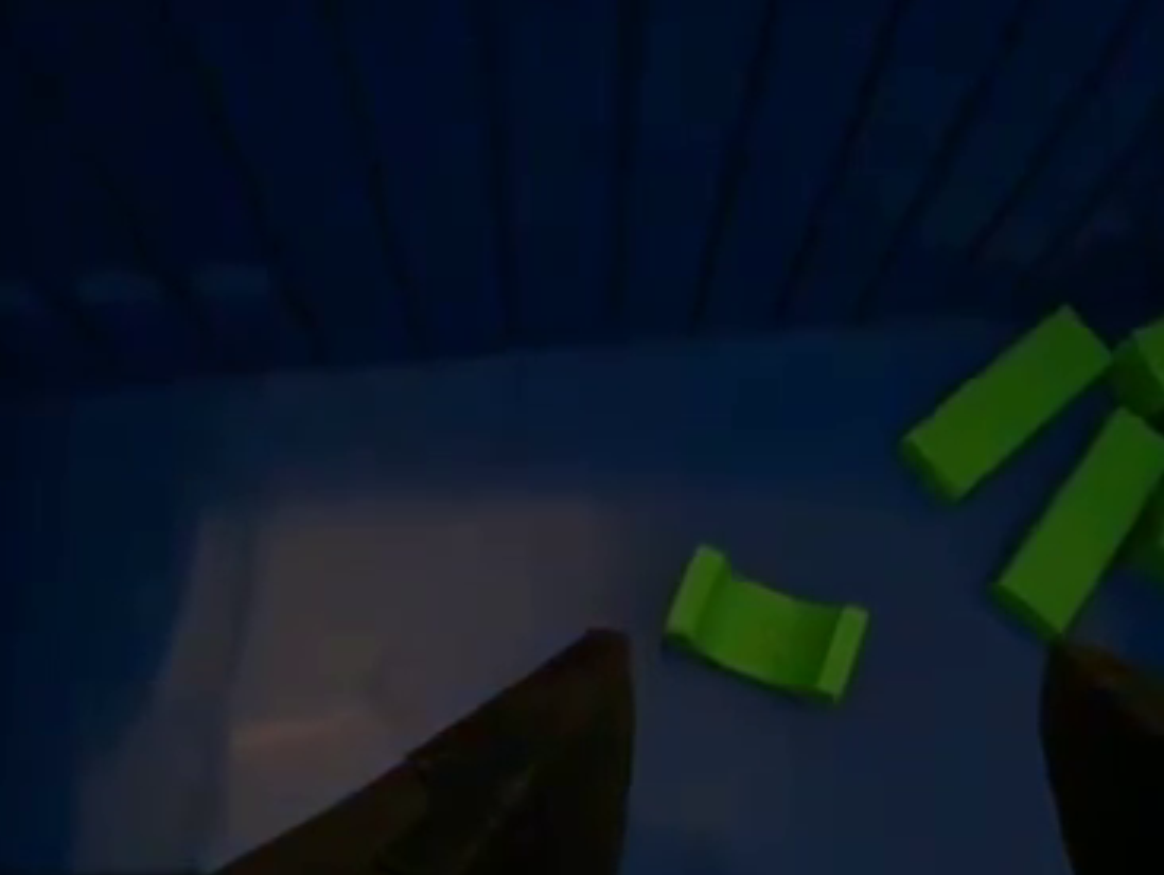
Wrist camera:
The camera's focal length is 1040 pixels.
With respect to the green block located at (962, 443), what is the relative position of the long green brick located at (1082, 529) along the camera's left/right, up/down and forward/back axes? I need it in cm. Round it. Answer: Right: 4 cm / down: 3 cm / back: 0 cm.
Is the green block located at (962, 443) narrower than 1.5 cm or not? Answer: No.
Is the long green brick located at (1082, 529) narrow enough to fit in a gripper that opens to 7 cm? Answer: Yes.
